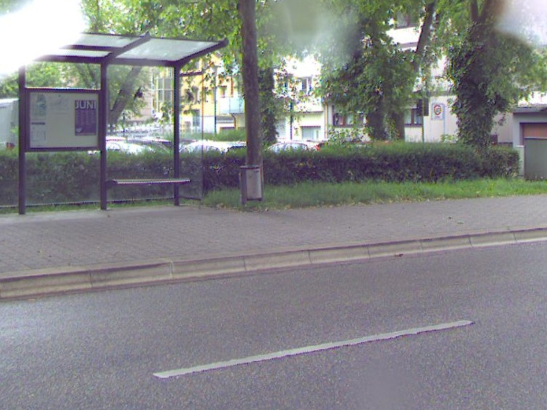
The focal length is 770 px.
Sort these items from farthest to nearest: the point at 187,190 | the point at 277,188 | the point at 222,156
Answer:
the point at 222,156 > the point at 277,188 > the point at 187,190

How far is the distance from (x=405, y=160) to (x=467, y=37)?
3.83m

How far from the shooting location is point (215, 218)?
37.7 ft

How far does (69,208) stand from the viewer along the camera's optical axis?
12.4 metres

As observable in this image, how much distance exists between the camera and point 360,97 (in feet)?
86.4

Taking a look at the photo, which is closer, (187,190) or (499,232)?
(499,232)

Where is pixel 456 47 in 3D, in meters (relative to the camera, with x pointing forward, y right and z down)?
(21.75, 4.96, -4.17)

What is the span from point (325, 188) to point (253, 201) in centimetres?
187

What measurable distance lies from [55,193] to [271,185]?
423 cm

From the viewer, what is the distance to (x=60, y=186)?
50.5 ft

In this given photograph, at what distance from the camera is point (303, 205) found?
44.2 feet

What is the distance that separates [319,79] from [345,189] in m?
11.7

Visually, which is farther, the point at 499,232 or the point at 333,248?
the point at 499,232

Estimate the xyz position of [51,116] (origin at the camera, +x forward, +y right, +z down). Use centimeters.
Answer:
(1269, -375, -141)

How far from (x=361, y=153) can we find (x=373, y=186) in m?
4.04

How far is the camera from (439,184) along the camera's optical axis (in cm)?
1716

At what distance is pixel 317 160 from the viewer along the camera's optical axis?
1903 cm

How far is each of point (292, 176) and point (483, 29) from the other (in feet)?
24.2

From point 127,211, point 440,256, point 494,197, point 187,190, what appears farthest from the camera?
point 494,197

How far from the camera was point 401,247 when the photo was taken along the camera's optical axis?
10.8 m

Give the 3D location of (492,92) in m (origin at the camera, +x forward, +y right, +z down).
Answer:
(22.49, 6.04, -3.06)

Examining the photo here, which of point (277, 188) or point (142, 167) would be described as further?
point (142, 167)

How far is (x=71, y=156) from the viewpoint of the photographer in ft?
50.3
